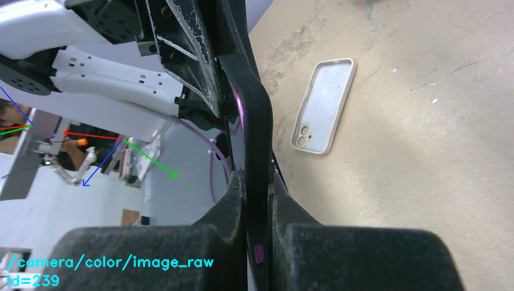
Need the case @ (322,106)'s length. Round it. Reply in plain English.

The overall length of the case @ (322,106) works out to 16 centimeters.

